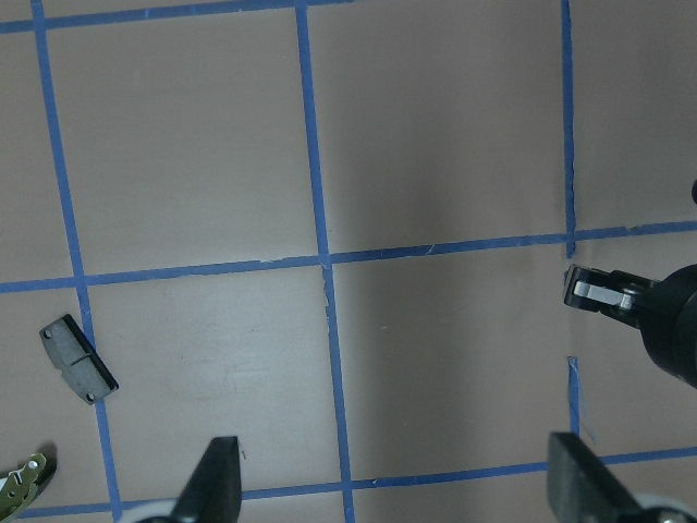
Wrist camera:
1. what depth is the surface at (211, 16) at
Its depth is about 0.463 metres.
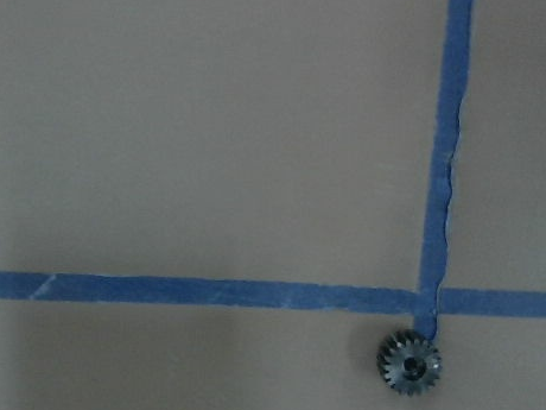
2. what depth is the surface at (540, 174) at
Its depth is about 0.181 metres.
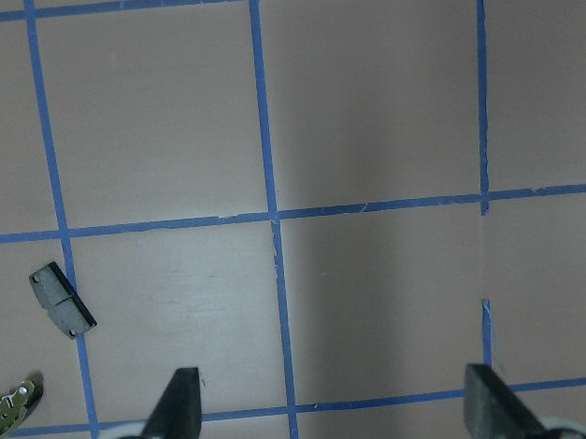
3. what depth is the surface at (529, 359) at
Its depth is about 0.525 metres.
